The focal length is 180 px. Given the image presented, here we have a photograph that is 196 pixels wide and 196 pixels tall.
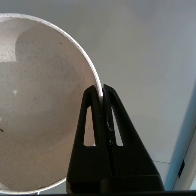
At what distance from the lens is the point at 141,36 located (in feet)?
0.690

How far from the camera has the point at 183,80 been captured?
0.229 meters

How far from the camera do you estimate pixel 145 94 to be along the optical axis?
249 mm

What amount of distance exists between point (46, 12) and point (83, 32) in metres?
0.053

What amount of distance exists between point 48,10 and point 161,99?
0.624ft

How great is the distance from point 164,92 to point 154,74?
3.1cm

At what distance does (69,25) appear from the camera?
222mm

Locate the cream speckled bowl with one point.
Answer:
(5, 103)

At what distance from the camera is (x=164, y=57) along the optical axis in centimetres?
21.8

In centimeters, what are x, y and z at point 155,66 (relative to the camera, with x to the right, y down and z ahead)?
(7.1, -4.0, 22.6)

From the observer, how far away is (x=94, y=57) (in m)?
0.237

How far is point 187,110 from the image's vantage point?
0.251 meters

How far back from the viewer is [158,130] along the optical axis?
0.278 metres

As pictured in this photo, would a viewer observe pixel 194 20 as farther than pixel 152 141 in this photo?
No

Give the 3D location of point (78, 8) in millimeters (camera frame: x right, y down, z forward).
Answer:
(-24, -107, 209)

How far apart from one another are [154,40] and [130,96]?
0.083m

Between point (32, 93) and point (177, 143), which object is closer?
point (32, 93)
